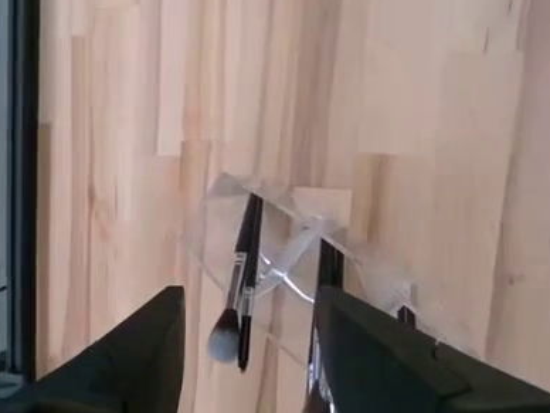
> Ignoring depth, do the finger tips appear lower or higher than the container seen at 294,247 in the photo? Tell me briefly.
In the photo, the finger tips appear lower than the container seen at 294,247.
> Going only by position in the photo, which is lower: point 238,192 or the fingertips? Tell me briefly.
In the photo, the fingertips appear lower than point 238,192.
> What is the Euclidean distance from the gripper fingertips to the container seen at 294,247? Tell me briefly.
Around 0.241 m to the container seen at 294,247.
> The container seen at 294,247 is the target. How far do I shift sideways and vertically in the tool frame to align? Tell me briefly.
The gripper should go 0.051 m right and 0.075 m down.
